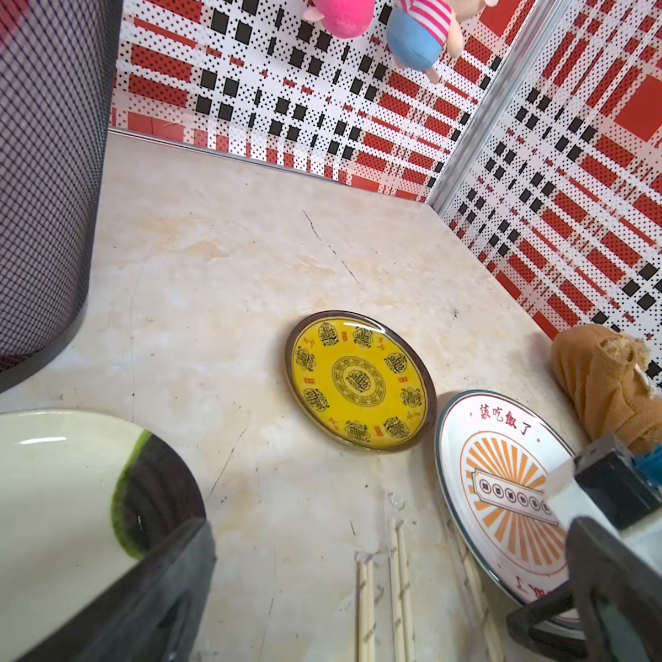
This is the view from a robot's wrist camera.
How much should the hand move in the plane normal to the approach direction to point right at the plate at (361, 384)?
To line the gripper up with the plate at (361, 384) in its own frame, it should move 2.4 cm to the left and 11.4 cm down.

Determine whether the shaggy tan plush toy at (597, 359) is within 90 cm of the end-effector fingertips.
Yes

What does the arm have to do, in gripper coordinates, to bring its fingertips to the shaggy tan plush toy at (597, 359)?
Shift 25.2 cm to the right, 14.8 cm down and 32.2 cm forward.

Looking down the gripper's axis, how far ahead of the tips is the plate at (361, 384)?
I'd say 22.5 cm.

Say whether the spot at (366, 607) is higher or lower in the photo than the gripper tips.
In the photo, the spot at (366, 607) appears lower than the gripper tips.

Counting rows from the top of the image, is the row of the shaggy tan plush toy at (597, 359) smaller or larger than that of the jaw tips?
The row number is smaller for the shaggy tan plush toy at (597, 359).

